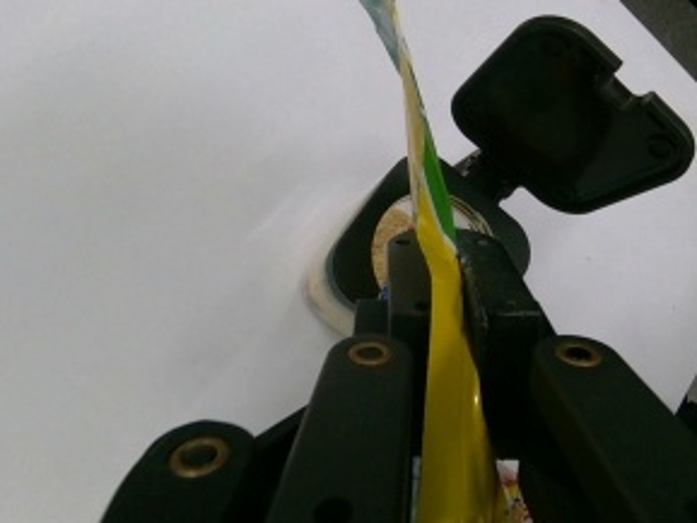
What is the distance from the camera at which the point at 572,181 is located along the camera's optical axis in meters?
0.199

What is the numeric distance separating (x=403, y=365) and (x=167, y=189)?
0.747ft

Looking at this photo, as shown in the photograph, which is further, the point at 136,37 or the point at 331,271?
the point at 136,37

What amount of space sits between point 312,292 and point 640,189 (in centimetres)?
16.3

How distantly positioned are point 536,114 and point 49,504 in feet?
0.861

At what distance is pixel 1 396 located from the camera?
0.241 meters

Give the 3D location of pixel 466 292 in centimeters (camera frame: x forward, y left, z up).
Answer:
(9.2, -2.1, -0.6)

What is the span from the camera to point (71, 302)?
0.254m

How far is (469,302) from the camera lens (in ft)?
0.292

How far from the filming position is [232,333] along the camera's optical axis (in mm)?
269

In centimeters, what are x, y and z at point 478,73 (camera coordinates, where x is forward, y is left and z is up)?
(18.5, -4.7, 6.8)

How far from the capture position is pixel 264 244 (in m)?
0.280

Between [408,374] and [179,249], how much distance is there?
21.9cm

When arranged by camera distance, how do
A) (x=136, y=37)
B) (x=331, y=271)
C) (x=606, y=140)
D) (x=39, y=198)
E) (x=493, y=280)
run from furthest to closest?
1. (x=136, y=37)
2. (x=39, y=198)
3. (x=331, y=271)
4. (x=606, y=140)
5. (x=493, y=280)

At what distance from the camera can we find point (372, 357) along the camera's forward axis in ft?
0.253

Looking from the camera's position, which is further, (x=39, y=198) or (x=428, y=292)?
(x=39, y=198)

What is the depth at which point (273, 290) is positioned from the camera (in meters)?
0.277
